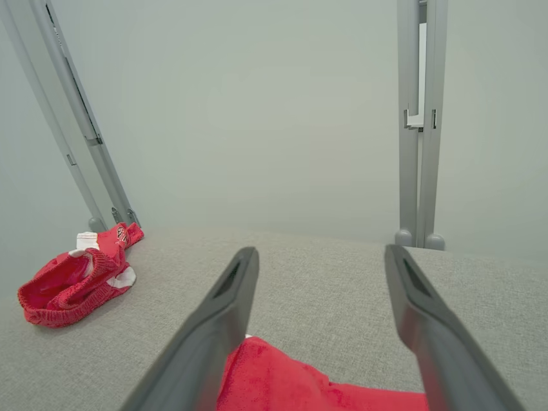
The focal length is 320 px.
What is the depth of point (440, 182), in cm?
65.5
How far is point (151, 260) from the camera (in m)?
0.488
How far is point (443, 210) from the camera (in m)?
0.679
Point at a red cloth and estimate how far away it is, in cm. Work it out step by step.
Pixel: (87, 276)
Edges: (69, 252), (101, 303)
Size in the image = √((101 - 69)² + (303 - 252)²) = 60 px
Real size ≈ 7.3 cm
Depth = focal length · real size / size in the image = 320 · 7.3 / 60 = 38.9 cm
